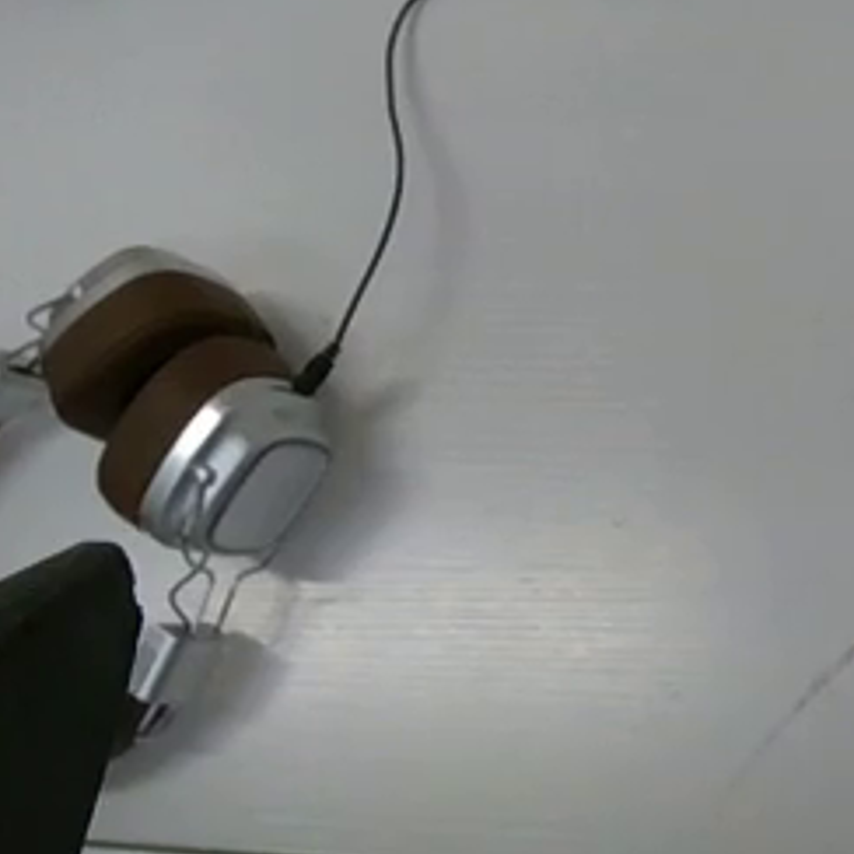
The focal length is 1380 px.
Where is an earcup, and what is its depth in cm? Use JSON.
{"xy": [96, 369], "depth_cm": 46.4}
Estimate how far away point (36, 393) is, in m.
0.524
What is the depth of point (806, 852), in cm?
43.3
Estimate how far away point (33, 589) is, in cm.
12.6
